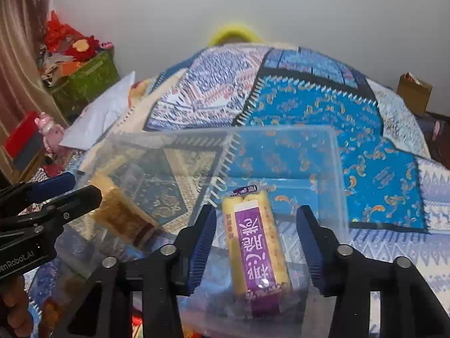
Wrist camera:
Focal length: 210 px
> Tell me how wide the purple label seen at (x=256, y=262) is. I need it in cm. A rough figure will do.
The purple label seen at (x=256, y=262): about 2 cm.
